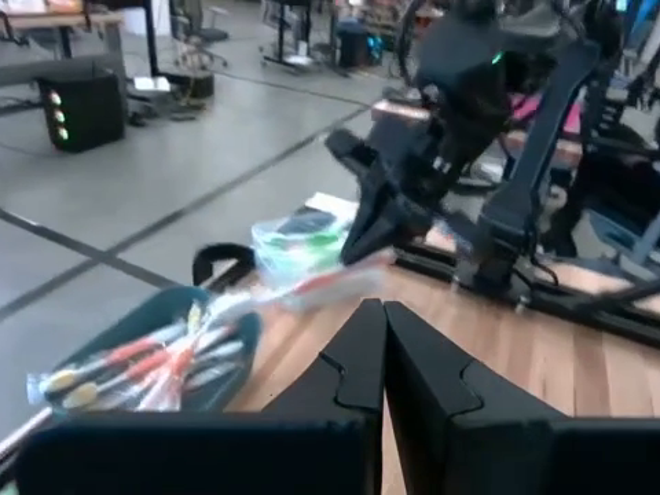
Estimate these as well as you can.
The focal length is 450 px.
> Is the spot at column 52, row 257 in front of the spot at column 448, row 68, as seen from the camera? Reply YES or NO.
NO.
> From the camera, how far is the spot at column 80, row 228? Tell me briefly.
Maybe 8.4 ft.
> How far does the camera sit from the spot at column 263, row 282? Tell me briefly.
Looks like 2.4 ft.
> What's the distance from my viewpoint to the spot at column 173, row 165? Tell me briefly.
I'd estimate 11.3 ft.
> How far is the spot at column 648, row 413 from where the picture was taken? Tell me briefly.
I'd say 1.8 ft.
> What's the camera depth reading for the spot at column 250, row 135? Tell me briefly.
I'd say 14.0 ft.
